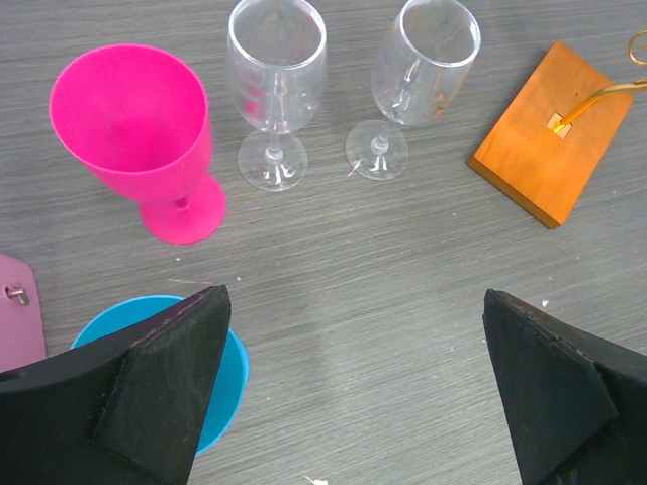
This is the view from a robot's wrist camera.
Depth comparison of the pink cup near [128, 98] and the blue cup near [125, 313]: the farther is the pink cup.
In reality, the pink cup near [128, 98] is 8.0 centimetres wide.
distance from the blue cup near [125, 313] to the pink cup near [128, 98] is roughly 14.8 centimetres
